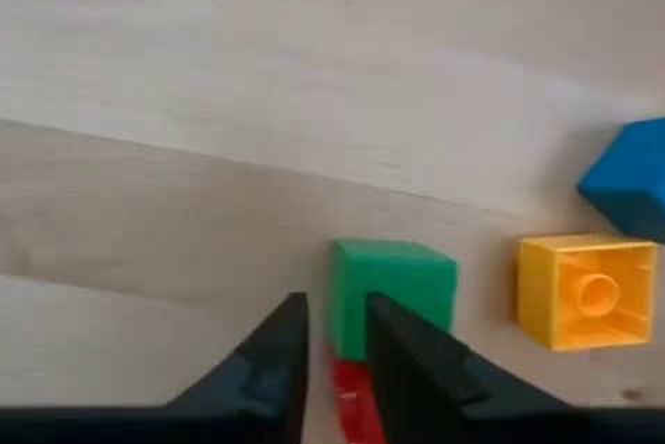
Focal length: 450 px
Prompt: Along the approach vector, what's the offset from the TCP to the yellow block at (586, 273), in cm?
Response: 3 centimeters

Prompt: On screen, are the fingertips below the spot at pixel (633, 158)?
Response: Yes

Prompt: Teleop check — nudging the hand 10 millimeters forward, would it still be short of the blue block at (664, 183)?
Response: Yes

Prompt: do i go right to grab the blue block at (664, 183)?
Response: Yes

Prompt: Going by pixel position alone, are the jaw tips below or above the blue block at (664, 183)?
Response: Below

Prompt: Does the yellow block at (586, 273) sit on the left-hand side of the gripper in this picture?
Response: No

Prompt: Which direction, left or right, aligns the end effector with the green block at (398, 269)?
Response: Right

